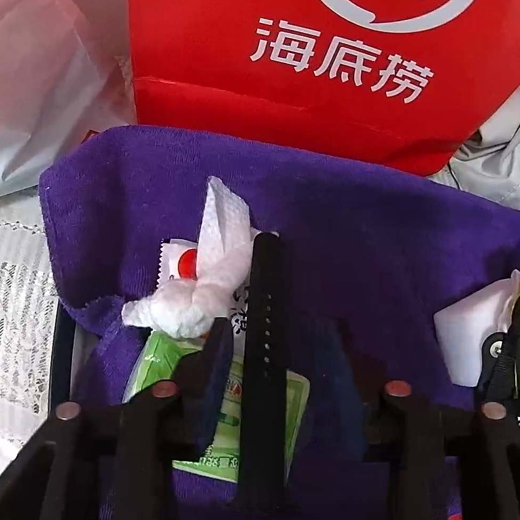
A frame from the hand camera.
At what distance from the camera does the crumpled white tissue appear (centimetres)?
About 13.1 cm.
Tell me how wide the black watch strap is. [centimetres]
That'd be about 1.7 cm.
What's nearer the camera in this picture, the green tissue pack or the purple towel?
That's the green tissue pack.
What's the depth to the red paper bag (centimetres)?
About 11.7 cm from the camera.
